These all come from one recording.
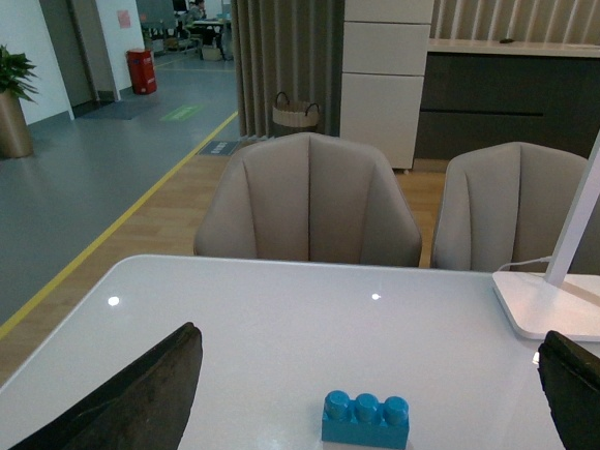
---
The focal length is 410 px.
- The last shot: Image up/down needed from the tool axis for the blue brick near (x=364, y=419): down
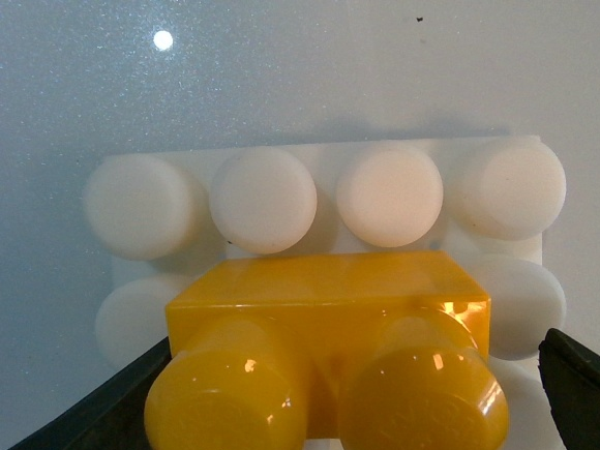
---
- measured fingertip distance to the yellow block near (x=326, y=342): 0.030 meters
